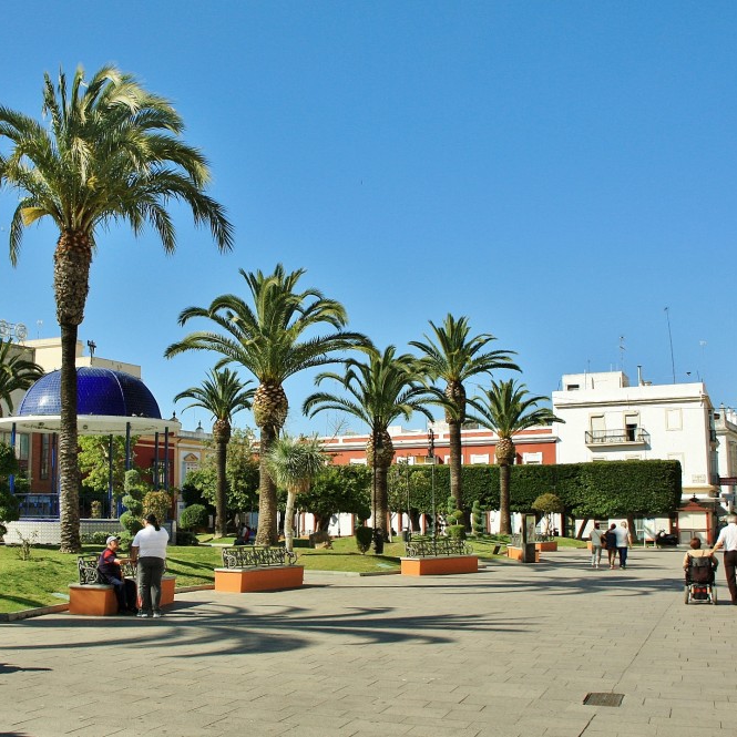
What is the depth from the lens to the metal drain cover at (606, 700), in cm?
841.4
